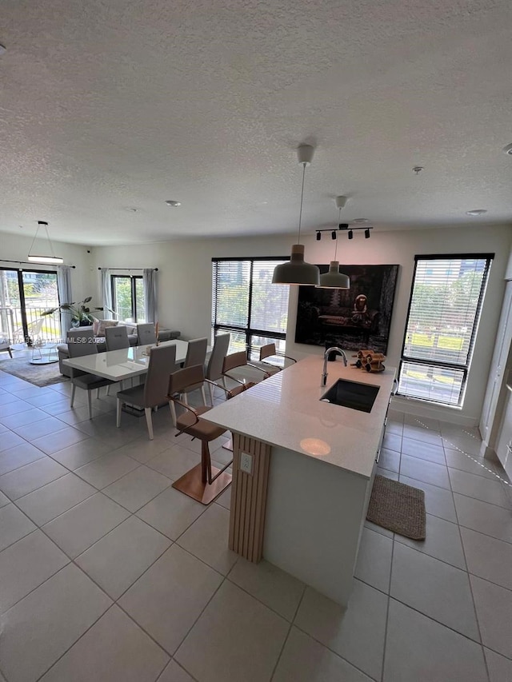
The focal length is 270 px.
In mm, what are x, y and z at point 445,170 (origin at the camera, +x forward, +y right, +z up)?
(1906, 1335, 1202)

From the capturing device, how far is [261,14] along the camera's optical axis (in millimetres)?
881

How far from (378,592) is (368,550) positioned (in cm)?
27

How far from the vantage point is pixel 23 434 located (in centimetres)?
298

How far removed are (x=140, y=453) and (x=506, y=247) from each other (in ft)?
15.6

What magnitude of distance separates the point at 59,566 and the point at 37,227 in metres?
5.44

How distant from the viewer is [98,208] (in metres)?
3.37

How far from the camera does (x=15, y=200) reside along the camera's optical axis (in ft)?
10.4

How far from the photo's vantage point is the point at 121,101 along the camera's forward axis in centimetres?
135

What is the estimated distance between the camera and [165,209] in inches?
129

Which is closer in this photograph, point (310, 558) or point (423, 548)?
point (310, 558)

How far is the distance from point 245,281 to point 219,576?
4243 mm

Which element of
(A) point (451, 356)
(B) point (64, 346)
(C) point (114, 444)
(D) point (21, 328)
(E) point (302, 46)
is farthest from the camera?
(D) point (21, 328)

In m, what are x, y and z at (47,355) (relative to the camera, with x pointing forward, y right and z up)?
(6.01, -4.64, -0.32)

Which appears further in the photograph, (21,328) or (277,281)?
(21,328)

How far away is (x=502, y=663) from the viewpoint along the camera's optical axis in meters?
1.29

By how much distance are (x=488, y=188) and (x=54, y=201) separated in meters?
4.37

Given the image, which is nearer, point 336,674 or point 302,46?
point 302,46

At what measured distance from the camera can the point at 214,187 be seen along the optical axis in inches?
97.9

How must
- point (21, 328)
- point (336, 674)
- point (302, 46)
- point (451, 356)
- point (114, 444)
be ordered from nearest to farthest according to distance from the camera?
point (302, 46) < point (336, 674) < point (114, 444) < point (451, 356) < point (21, 328)

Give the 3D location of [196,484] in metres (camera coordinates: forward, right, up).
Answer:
(2.36, -0.52, -1.25)

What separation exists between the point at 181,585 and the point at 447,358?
155 inches

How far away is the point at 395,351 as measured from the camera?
3924 millimetres
